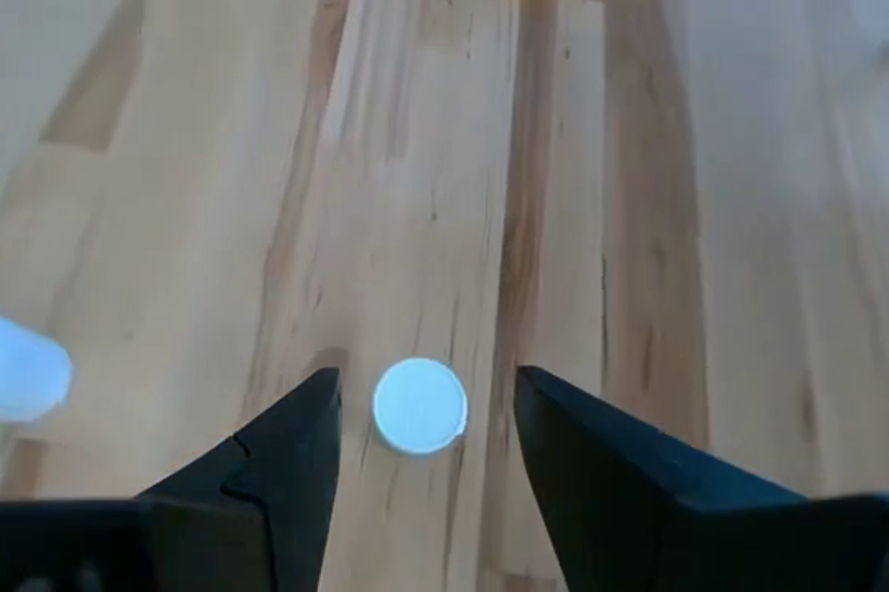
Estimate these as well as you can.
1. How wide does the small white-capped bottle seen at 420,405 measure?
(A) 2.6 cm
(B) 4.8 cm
A
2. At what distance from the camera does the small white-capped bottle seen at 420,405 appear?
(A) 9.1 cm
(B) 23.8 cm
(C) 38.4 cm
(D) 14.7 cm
D
